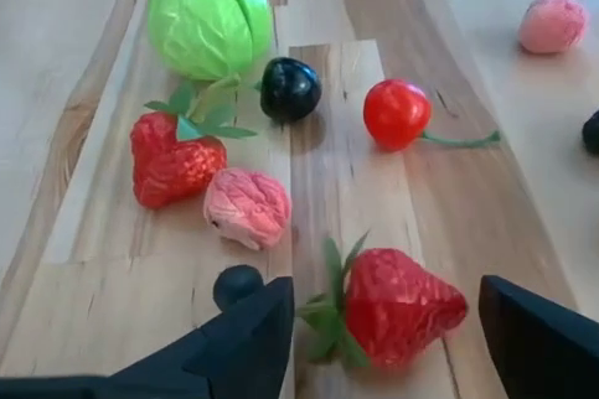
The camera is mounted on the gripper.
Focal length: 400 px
Prompt: Which half of the photo should I crop off to remove the cherry tomato near (x=397, y=112), right or left?
Response: right

Prompt: Which way should the cherry tomato near (x=397, y=112) be pushed to move it toward the nearest side edge of the photo, right or left?
Response: right

Prompt: If every pixel's x were replaced by width minus x, which side would the red strawberry near (x=402, y=307) land on, left or right?
Response: left

Prompt: Should the photographer's focus distance for the cherry tomato near (x=397, y=112) be set farther or nearer compared with that for the red strawberry near (x=402, y=307)?
Response: farther

Prompt: A scanner reads this picture one horizontal line at a time, beginning with the top line. Which of the cherry tomato near (x=397, y=112) or the red strawberry near (x=402, y=307) does it reach first?
Response: the cherry tomato

Prompt: Which wording, farther from or closer to, turns 'the cherry tomato near (x=397, y=112) is ___ the lens than the red strawberry near (x=402, y=307)' into a correct statement?
Response: farther from

